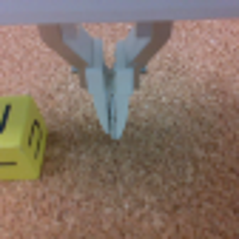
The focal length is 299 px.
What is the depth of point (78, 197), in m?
0.16
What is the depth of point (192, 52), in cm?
23.4
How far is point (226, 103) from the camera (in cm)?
19.9
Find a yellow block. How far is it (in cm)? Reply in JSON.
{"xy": [15, 137], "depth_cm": 15.0}
